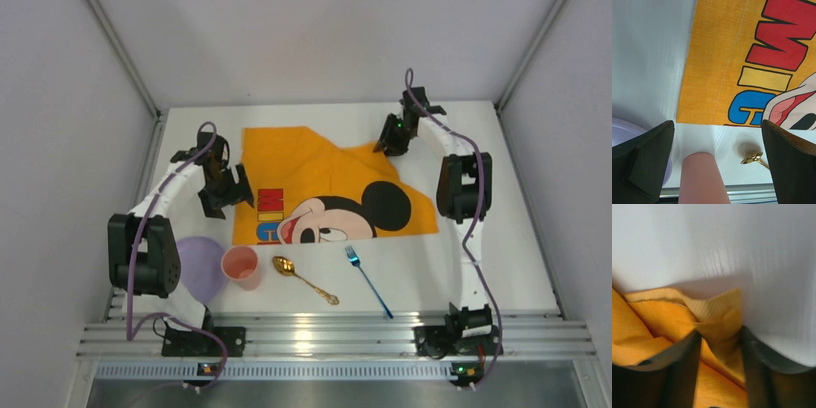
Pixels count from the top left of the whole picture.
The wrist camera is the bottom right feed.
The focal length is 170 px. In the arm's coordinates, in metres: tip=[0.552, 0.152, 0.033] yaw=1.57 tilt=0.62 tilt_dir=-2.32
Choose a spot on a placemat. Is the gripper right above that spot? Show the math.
Placemat: pixel (650, 324)
Spot straight below the gripper: (720, 327)
Offset right in the image ≈ -0.100 m
Offset up in the image ≈ -0.033 m
Image right, in the arm's axes = (cos(yaw), sin(yaw)) = (cos(1.57), sin(1.57)) = (0.001, 1.000)
Image up, in the arm's axes = (-sin(yaw), cos(yaw)) = (-1.000, 0.001)
Move = offset right · image right + offset up · image up = -0.100 · (0.001, 1.000) + (-0.033) · (-1.000, 0.001) = (0.033, -0.100) m
Goal = tip + move = (0.552, 0.152) + (0.033, -0.100) = (0.585, 0.052) m
Length of the move = √(0.033² + (-0.100)²) = 0.105 m
Lined up (within 0.02 m)? 0.105 ≥ 0.02, so no
